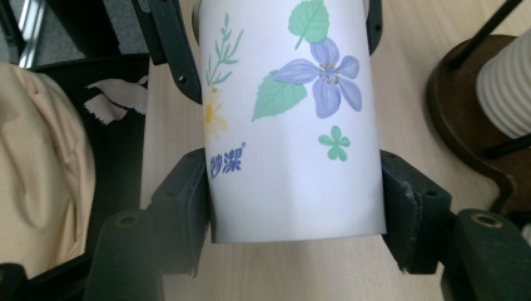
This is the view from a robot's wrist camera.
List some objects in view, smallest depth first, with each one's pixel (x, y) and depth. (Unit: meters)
white ribbed cup: [504, 83]; 0.156 m
beige cloth: [48, 176]; 0.201 m
black chair: [117, 146]; 0.264 m

